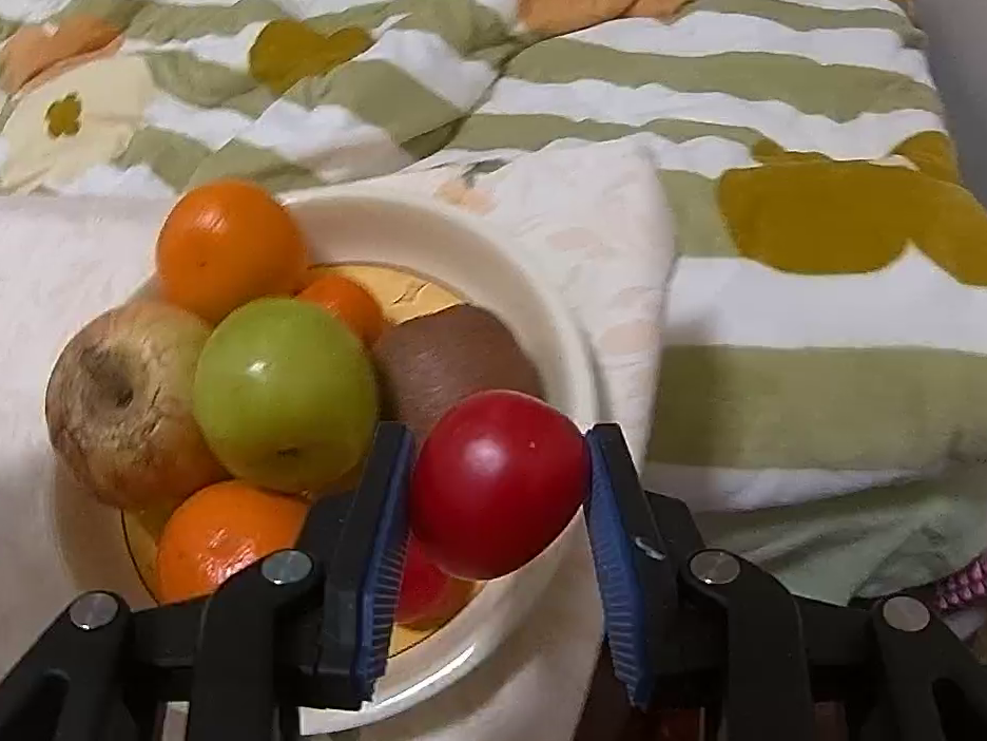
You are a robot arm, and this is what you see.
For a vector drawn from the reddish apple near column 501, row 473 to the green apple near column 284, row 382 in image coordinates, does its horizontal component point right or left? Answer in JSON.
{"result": "left"}
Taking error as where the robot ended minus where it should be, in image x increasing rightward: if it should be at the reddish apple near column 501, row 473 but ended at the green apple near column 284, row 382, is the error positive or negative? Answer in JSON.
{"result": "negative"}
